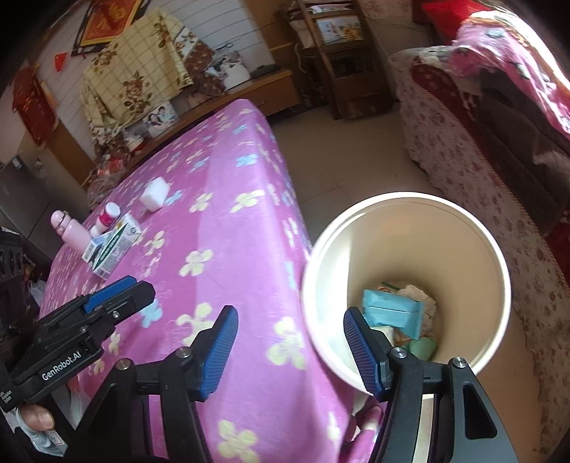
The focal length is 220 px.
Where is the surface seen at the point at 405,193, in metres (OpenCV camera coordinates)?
(0.165, -0.081, 0.271)

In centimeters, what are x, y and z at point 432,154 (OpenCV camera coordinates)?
(48.9, -33.0, 57.4)

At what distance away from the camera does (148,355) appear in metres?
0.17

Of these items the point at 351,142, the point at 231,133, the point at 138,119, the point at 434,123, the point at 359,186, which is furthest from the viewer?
the point at 138,119

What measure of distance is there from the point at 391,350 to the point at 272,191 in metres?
0.27

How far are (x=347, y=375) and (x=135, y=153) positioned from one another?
174.9cm

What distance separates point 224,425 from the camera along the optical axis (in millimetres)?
118

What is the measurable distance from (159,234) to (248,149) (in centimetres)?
19.9

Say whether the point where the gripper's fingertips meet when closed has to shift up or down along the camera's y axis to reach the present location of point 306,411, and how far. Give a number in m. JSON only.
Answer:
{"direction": "down", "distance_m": 0.067}

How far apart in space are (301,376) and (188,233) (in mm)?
213

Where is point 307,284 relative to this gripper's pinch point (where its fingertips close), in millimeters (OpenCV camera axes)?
(17, -5, 73)

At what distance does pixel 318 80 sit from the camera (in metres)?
1.21

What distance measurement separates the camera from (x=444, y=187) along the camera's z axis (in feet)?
1.97

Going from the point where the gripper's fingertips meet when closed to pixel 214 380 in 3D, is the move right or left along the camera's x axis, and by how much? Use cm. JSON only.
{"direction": "left", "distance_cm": 3.1}

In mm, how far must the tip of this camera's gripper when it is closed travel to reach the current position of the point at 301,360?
42

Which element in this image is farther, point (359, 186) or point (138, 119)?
point (138, 119)

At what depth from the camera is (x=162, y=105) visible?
112.7cm

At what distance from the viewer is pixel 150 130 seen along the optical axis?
119.8 centimetres

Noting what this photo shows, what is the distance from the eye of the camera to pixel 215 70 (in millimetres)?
1050

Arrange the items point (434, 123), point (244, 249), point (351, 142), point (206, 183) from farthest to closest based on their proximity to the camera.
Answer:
point (351, 142) > point (434, 123) > point (206, 183) > point (244, 249)

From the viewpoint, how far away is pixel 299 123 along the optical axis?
133.7 cm

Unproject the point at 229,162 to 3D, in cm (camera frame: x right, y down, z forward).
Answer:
(-9.7, -14.4, 32.8)

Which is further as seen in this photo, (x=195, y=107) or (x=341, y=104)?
(x=195, y=107)

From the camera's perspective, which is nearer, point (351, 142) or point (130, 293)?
point (130, 293)

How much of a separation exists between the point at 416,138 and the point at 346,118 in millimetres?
711

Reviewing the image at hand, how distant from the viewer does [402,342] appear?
13.89 inches

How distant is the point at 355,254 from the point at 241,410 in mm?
285
